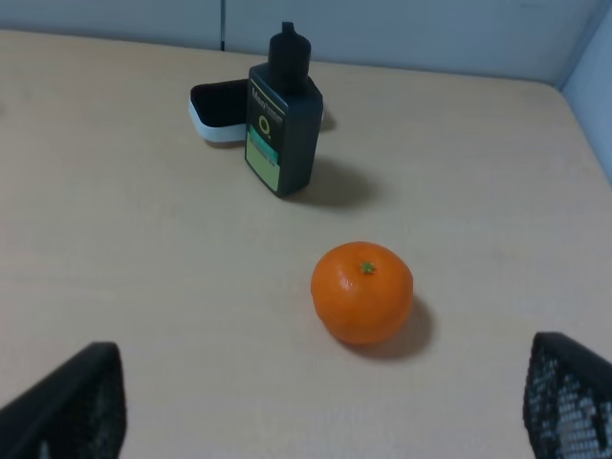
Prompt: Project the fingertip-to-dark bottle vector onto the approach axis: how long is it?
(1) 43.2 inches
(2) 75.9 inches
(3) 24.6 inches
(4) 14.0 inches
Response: 4

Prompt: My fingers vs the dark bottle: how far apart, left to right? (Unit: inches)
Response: 0.4 inches to the left.

